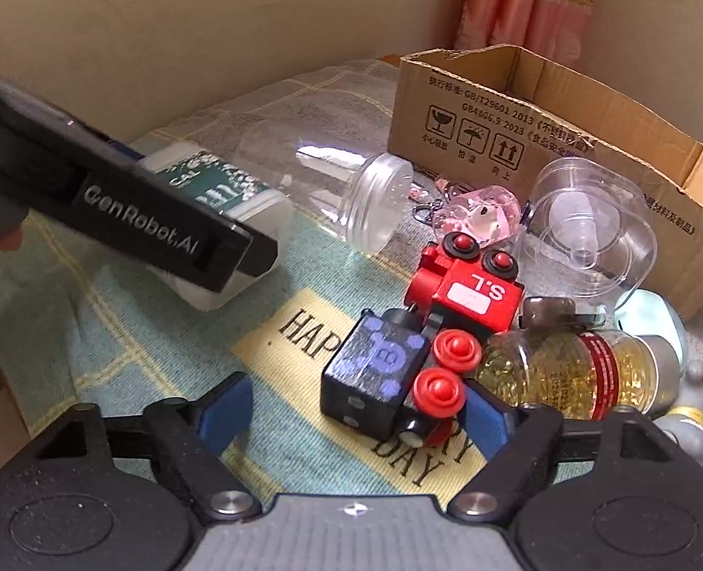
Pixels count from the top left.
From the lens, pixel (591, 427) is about 84 mm away.
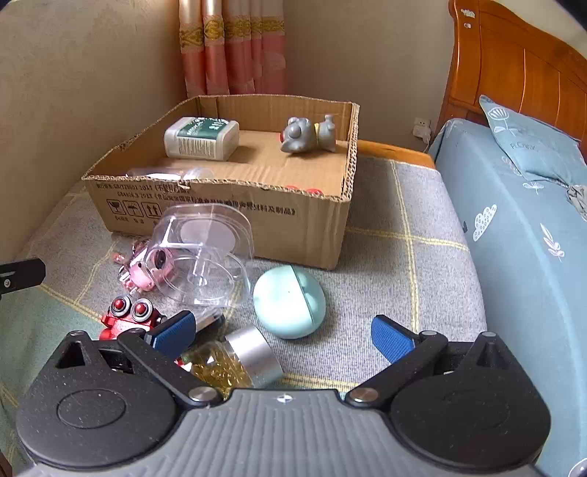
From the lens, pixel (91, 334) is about 186 mm away.
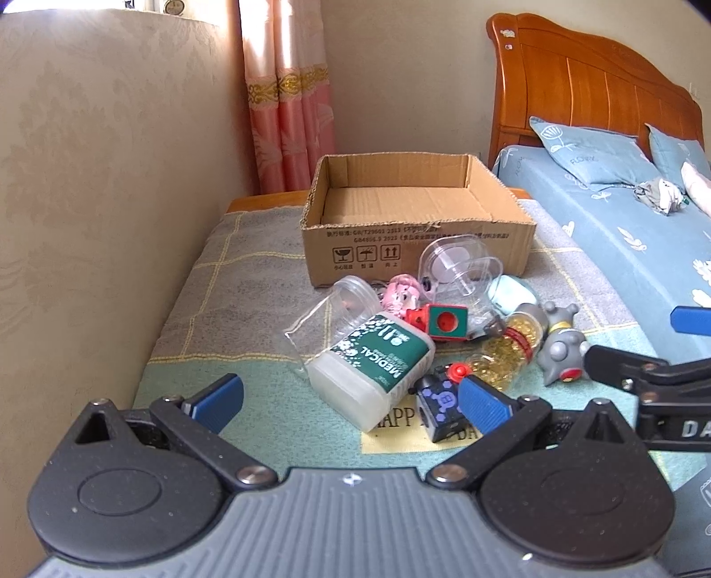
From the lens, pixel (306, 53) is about 666 mm away.
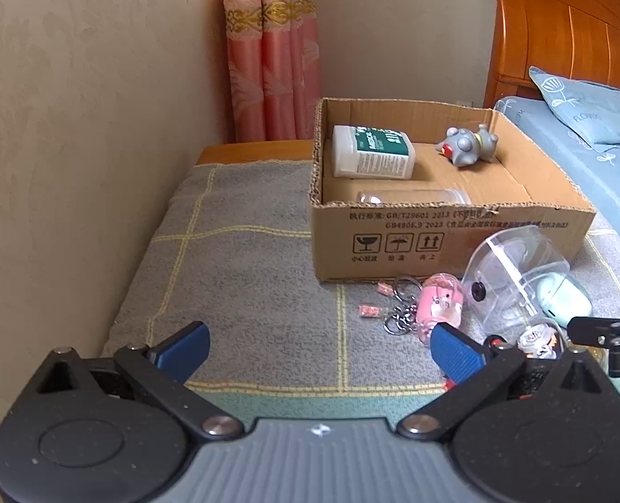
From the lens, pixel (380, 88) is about 1244 mm away.
